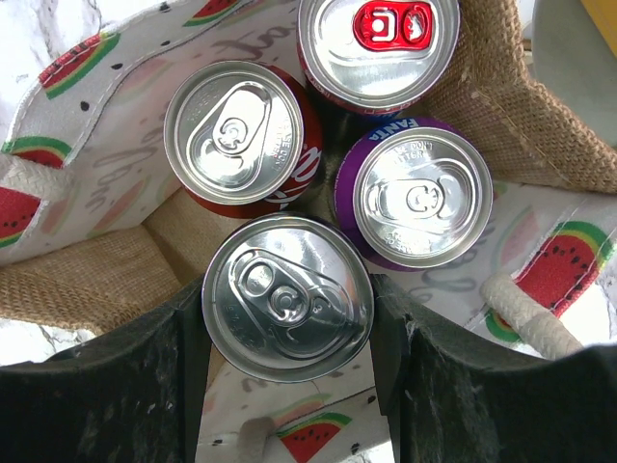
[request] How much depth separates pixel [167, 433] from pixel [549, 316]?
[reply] Pixel [549, 316] is 2.4cm farther back.
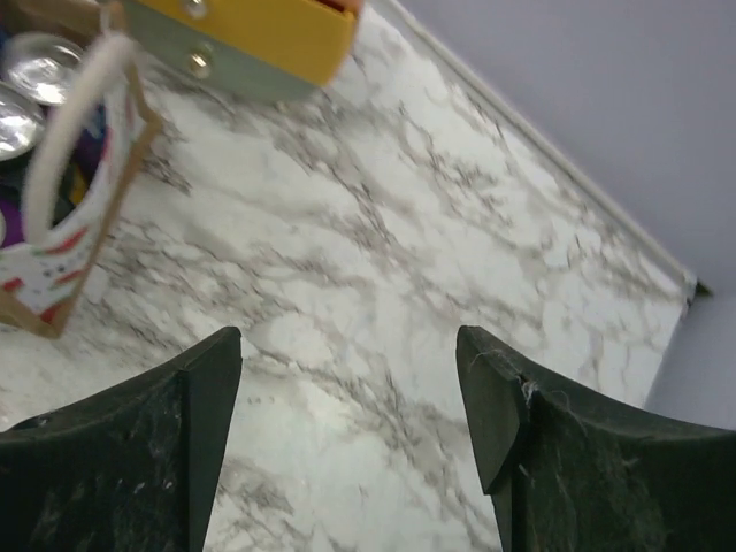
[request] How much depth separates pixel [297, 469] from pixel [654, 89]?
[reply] Pixel [654, 89] is 6.5cm farther back.
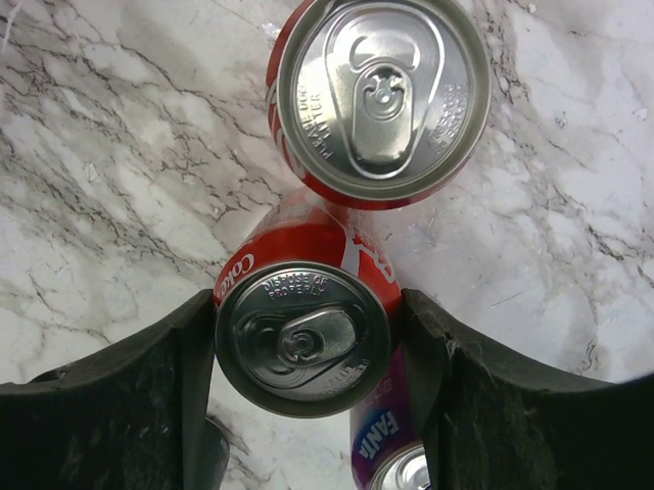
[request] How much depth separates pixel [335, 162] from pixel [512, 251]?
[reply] Pixel [512, 251] is 12.5cm farther back.
